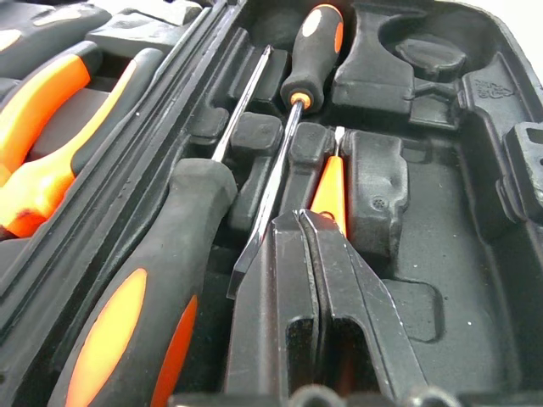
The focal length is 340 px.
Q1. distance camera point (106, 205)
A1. I'd estimate 0.101 m.

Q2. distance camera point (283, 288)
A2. I'd estimate 0.084 m.

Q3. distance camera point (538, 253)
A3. I'd estimate 0.100 m.

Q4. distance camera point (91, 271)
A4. I'd estimate 0.089 m.

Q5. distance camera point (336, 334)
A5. I'd estimate 0.071 m.

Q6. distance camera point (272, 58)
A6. I'd estimate 0.172 m.

